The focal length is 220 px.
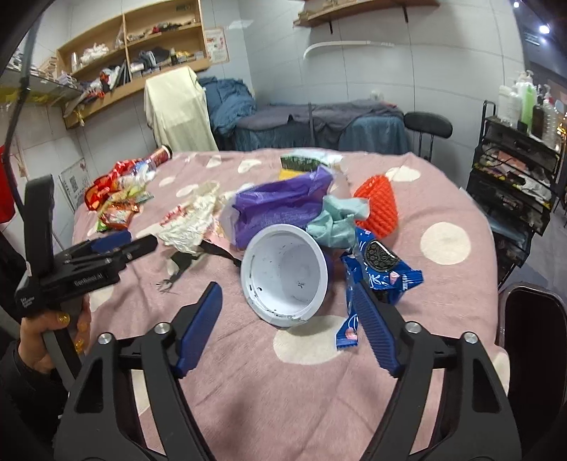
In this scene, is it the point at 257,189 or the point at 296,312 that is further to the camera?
the point at 257,189

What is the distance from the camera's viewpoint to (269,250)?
22.0cm

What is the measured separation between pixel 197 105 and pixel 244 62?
170.3 cm

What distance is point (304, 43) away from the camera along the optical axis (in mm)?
1454

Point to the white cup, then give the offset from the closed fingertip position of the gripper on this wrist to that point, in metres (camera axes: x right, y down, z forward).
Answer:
[285, 273], offset (-0.003, 0.012, 0.109)

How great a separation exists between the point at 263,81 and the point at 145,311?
2884 mm

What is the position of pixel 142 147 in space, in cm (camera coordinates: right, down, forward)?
(-139.3, -78.8, 165.7)

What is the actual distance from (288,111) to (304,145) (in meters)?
0.69

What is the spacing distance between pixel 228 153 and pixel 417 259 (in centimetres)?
67.6

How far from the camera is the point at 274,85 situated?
2.17 metres

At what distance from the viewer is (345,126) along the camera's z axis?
868 mm

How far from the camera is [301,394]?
11.5 cm

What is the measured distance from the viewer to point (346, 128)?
874 mm

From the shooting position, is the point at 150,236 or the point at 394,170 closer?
the point at 150,236

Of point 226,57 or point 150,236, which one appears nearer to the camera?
point 150,236

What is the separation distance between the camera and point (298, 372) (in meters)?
0.13

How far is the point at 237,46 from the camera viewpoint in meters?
2.15

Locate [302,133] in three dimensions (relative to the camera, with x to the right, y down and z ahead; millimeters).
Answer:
(73, -480, 1022)
